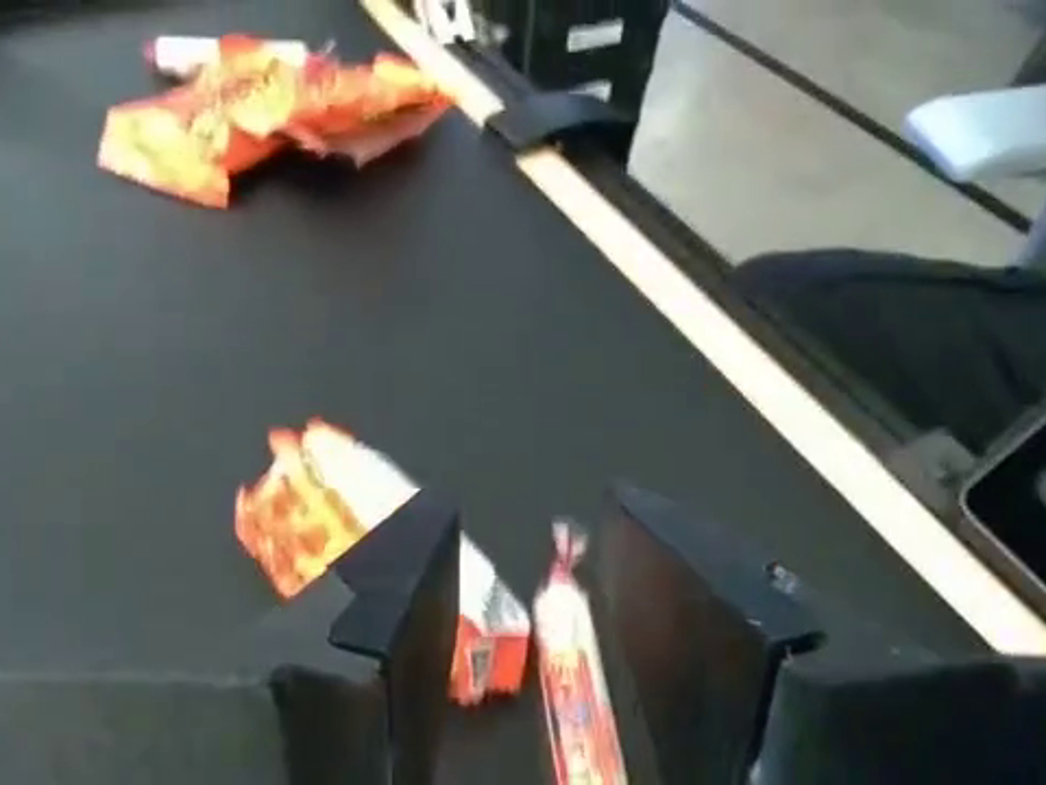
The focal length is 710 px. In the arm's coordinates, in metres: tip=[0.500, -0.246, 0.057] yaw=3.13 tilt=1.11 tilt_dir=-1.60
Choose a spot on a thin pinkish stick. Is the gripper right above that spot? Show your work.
Thin pinkish stick: at (574, 653)
Going straight down, the gripper lands at: (515, 635)
Gap right in the picture ~ 0.012 m
Gap up in the picture ~ -0.001 m
Picture right, in the arm's axes = (cos(yaw), sin(yaw)) = (cos(3.13), sin(3.13)) = (-1.000, 0.012)
Picture up, in the arm's axes = (-sin(yaw), cos(yaw)) = (-0.012, -1.000)
Move = gap right * picture right + gap up * picture up = 0.012 * (-1.000, 0.012) + (-0.001) * (-0.012, -1.000) = (-0.012, 0.001) m
Target = tip + move = (0.500, -0.246) + (-0.012, 0.001) = (0.488, -0.245) m
Length of the move = sqrt((-0.012)**2 + 0.001**2) = 0.012 m
Lined up (within 0.02 m)? 0.012 < 0.02, so yes
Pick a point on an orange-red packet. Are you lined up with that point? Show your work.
Orange-red packet: at (308, 506)
Going straight down, the gripper lands at: (515, 635)
Gap right in the picture ~ -0.044 m
Gap up in the picture ~ 0.027 m
Picture right, in the arm's axes = (cos(yaw), sin(yaw)) = (cos(3.13), sin(3.13)) = (-1.000, 0.012)
Picture up, in the arm's axes = (-sin(yaw), cos(yaw)) = (-0.012, -1.000)
Move = gap right * picture right + gap up * picture up = -0.044 * (-1.000, 0.012) + 0.027 * (-0.012, -1.000) = (0.044, -0.028) m
Target = tip + move = (0.500, -0.246) + (0.044, -0.028) = (0.544, -0.274) m
Length of the move = sqrt(0.044**2 + (-0.028)**2) = 0.052 m
Lined up (within 0.02 m)? 0.052 >= 0.02, so no
